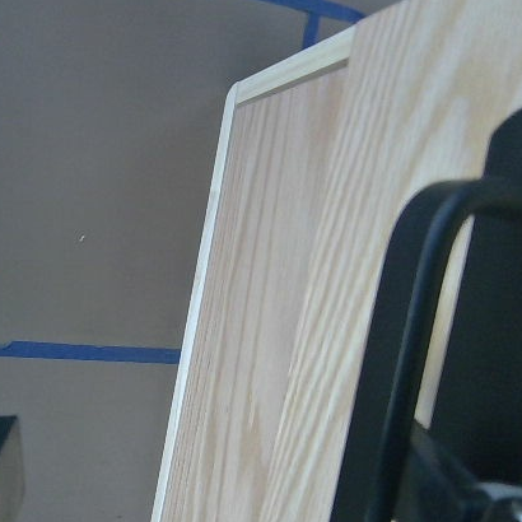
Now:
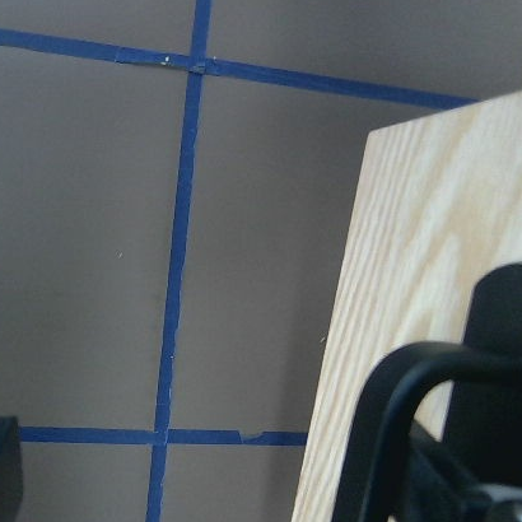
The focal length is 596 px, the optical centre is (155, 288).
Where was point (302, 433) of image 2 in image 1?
[59, 344]
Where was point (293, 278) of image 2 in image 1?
[45, 165]
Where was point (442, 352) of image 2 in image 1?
moved
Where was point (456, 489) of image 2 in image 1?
on the gripper
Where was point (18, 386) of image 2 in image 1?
out of view
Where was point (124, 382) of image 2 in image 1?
out of view
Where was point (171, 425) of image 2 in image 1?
out of view
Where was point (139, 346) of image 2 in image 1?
out of view
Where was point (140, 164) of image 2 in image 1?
out of view
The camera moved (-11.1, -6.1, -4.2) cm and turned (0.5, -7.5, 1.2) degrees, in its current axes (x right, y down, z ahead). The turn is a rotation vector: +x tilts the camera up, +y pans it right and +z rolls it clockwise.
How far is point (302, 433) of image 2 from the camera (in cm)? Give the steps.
In image 1: (59, 344)
Lens distortion: small
Without the rotation = (59, 344) rotated by (-0.5, 7.5, -1.2) degrees = (139, 350)
Disparity in x = 139 − 302 = -163 px
Pixels from centre = 139 − 155 = -16 px
Depth = (focal length × move right − pixels from centre × move ahead) ÷ disparity = (596 × (-11.1) − (-16) × (-4.2)) ÷ (-163) = (-6615.6 − 67.2) ÷ (-163) = -6682.8 ÷ (-163) = 41.0 cm
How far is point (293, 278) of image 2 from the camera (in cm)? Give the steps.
In image 1: (45, 165)
Lens distortion: small
Without the rotation = (45, 165) rotated by (-0.5, 7.5, -1.2) degrees = (122, 174)
Disparity in x = 122 − 293 = -171 px
Pixels from centre = 122 − 155 = -33 px
Depth = (focal length × move right − pixels from centre × move ahead) ÷ disparity = (596 × (-11.1) − (-33) × (-4.2)) ÷ (-171) = (-6615.6 − 138.6) ÷ (-171) = -6754.2 ÷ (-171) = 39.5 cm
